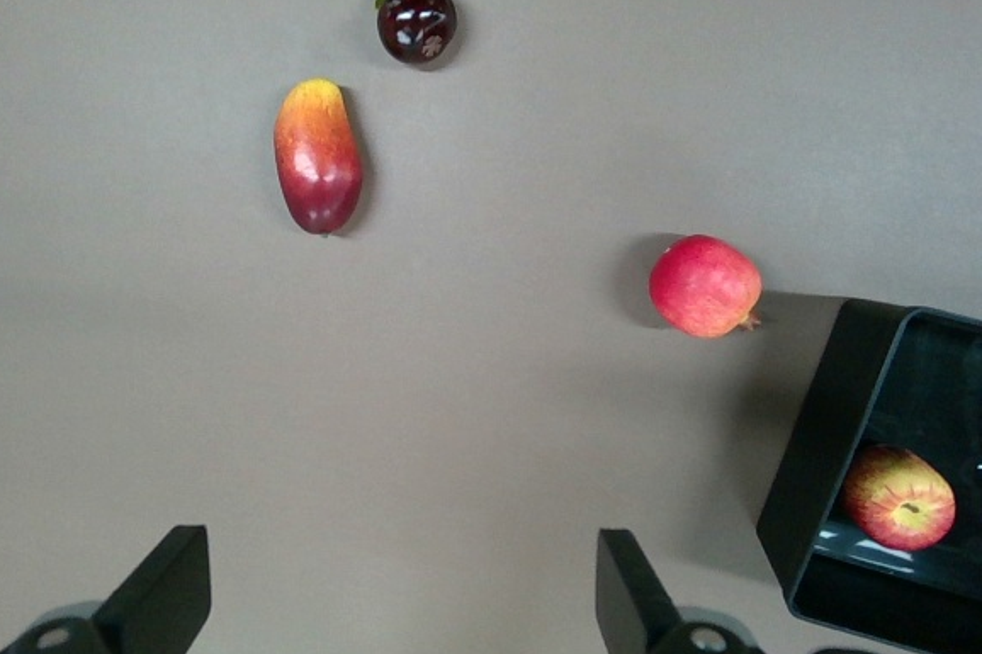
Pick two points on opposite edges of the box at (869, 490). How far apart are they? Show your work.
Actual size ≈ 25.0 cm
Endpoints: (869, 301), (869, 636)
Apparent size = 636 - 301 = 335 px
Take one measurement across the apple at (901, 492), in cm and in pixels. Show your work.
Actual size ≈ 6.9 cm
Endpoints: (864, 530), (930, 464)
Apparent size = sqrt((930 - 864)^2 + (530 - 464)^2) = 93 px
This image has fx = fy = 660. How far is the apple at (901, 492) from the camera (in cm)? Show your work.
Depth = focal length * actual size / apparent size = 660 * 6.9 / 93 = 49.0 cm
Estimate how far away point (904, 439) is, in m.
0.55
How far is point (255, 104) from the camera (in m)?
0.56
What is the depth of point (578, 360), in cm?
56.8
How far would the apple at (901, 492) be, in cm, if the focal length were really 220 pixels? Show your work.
Depth = focal length * actual size / apparent size = 220 * 6.9 / 93 = 16.3 cm
